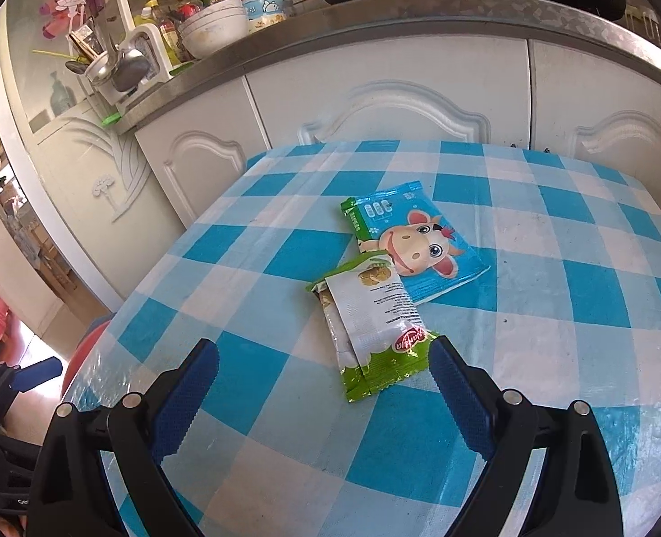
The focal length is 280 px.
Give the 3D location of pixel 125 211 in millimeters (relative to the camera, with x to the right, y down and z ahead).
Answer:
(-575, -159, 612)

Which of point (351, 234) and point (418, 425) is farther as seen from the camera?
point (351, 234)

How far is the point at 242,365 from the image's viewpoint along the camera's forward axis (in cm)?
15.8

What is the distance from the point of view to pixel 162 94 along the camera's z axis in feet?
1.258

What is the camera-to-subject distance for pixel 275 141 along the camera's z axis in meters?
0.429

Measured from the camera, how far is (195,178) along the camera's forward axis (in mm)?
563

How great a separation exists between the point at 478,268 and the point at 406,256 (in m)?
0.047

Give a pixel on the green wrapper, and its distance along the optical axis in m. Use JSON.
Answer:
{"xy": [371, 327], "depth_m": 0.134}

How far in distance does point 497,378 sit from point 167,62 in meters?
0.642

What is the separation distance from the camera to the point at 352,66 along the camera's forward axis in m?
0.297

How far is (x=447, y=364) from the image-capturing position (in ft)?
0.305

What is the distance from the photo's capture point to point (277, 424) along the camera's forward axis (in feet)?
0.418

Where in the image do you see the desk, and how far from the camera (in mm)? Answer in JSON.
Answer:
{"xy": [550, 350], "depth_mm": 115}

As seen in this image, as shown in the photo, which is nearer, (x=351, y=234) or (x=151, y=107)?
(x=351, y=234)

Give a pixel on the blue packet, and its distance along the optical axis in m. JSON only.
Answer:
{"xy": [415, 242], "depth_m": 0.179}

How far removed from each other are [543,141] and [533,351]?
0.313m

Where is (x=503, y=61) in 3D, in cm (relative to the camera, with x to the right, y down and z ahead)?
(21.2, -24.9, 21.4)

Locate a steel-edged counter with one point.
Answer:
(415,25)

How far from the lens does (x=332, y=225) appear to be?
9.39 inches

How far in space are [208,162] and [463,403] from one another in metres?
0.593

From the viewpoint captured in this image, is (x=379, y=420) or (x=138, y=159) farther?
(x=138, y=159)
